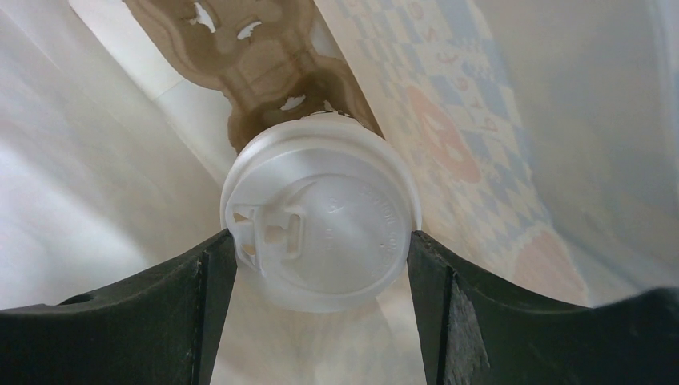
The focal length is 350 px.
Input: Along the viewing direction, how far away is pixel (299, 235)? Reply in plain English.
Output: The distance between the lens and pixel (299, 235) is 142 mm.
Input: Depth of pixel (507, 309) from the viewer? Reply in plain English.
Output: Pixel (507, 309) appears at a camera distance of 62 mm.
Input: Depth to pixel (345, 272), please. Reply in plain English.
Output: Relative to the camera, pixel (345, 272) sits at a depth of 150 mm.
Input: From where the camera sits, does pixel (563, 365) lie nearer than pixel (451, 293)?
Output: yes
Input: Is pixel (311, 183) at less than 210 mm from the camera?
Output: yes
